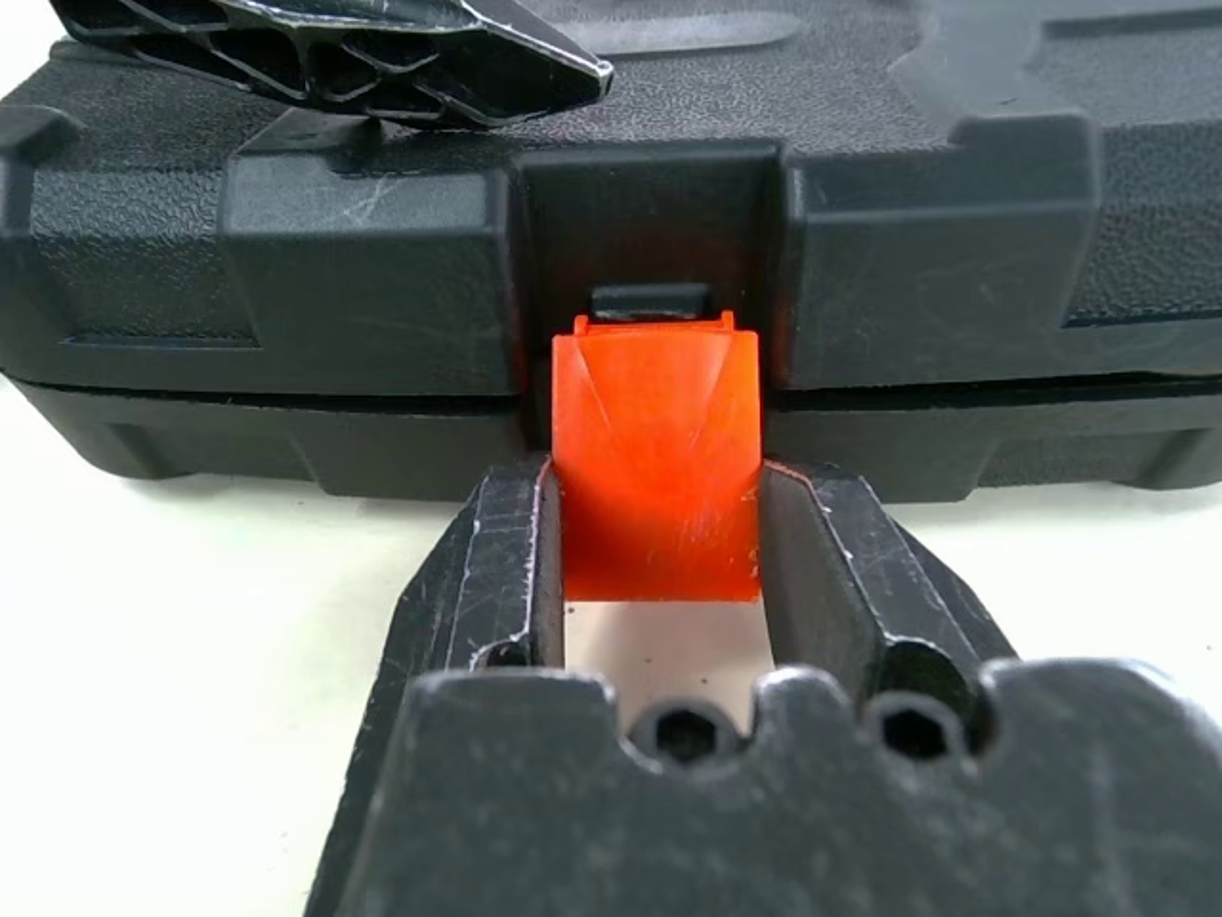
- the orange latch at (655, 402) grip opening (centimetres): 2.7
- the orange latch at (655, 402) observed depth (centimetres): 9.9
